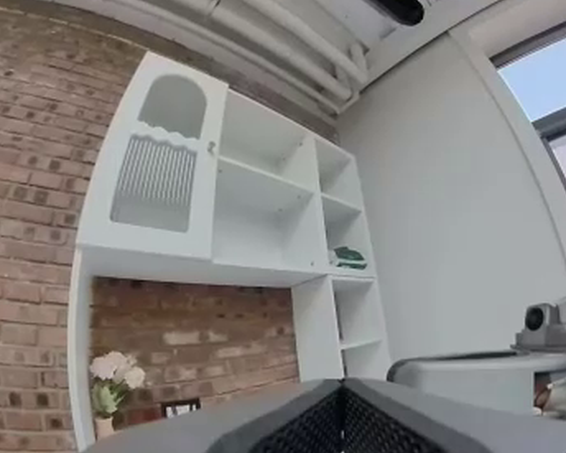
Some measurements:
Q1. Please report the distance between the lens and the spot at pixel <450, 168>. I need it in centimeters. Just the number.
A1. 111.4

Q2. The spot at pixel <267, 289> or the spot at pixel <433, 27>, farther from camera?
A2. spot at pixel <433, 27>

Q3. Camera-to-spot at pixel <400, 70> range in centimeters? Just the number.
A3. 154.5

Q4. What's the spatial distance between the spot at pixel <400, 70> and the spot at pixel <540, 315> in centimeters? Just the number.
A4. 199.8

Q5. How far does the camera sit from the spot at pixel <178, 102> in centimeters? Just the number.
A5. 77.3

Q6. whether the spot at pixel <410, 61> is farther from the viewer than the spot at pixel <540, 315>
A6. yep

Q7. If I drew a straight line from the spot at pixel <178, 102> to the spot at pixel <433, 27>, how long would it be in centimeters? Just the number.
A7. 171.3

